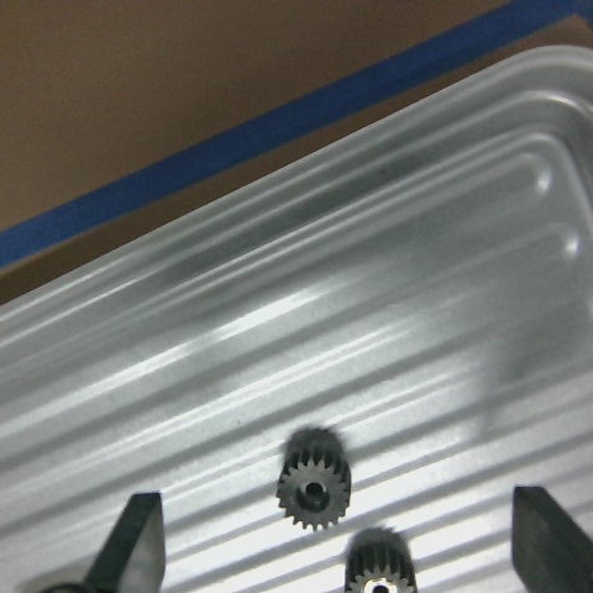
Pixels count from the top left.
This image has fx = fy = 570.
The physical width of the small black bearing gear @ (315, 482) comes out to 0.020 m.
